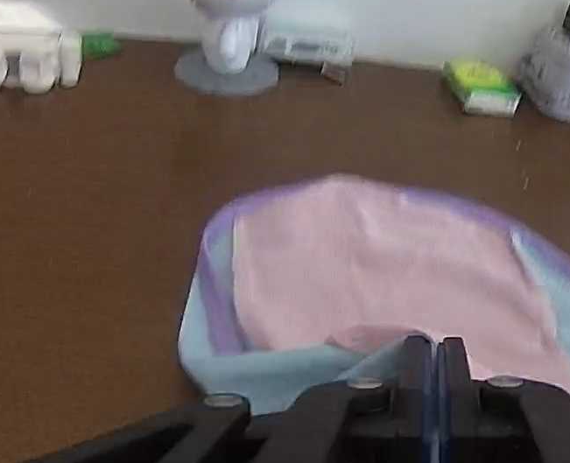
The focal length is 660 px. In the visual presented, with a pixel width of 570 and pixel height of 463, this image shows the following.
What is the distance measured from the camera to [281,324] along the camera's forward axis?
305 millimetres

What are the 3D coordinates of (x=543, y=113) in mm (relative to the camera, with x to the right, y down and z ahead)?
(225, -105, 539)

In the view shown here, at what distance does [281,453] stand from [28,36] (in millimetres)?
474

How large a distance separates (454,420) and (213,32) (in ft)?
1.411

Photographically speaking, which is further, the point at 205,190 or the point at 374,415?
the point at 205,190

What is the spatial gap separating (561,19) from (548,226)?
0.268 m

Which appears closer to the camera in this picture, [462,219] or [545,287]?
[545,287]

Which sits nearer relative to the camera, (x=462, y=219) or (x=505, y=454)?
(x=505, y=454)

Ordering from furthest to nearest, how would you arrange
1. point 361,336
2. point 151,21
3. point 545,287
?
point 151,21 > point 545,287 > point 361,336

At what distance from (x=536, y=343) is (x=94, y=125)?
0.317 metres

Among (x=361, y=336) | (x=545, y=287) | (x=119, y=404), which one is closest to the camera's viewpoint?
(x=119, y=404)

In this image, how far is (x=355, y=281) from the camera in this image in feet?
1.100

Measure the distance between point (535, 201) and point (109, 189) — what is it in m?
0.278

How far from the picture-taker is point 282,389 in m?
0.264

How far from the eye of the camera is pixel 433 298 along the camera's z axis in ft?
1.081

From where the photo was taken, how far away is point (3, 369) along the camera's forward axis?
0.269 m

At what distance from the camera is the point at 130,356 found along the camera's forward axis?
28.6 centimetres

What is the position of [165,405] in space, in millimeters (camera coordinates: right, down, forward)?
(-52, 73, 268)

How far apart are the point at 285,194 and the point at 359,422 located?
295mm

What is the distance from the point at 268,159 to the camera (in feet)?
1.400

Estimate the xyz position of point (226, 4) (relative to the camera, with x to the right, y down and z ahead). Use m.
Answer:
(-0.047, -0.161, 0.454)

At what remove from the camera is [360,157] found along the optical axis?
44.2 cm

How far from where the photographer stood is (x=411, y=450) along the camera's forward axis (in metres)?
0.095
